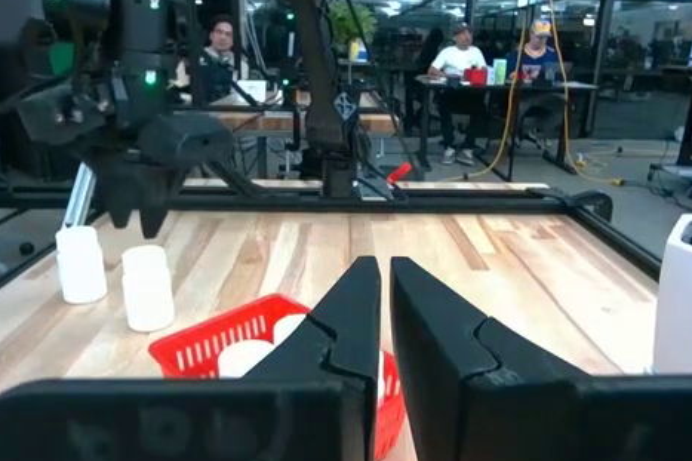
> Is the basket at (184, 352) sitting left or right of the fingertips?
left
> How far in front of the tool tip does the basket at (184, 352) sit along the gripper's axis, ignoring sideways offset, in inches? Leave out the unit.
7
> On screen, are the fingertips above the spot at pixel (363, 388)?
yes
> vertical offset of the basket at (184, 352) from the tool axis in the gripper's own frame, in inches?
down 6
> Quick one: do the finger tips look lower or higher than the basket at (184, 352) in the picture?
higher
